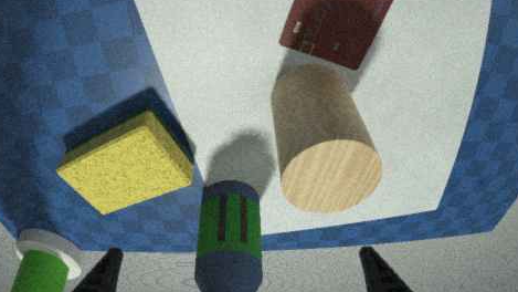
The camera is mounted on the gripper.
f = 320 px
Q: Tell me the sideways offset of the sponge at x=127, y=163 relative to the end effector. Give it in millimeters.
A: Left by 76 mm.
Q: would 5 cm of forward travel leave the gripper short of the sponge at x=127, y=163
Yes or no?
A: Yes.
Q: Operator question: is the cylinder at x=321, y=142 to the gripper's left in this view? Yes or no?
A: No.
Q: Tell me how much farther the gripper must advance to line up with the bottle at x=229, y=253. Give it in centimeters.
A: 5.6 cm.
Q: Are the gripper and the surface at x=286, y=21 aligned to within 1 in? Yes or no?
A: No.
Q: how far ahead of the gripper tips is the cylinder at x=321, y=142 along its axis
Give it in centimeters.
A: 4.6 cm.
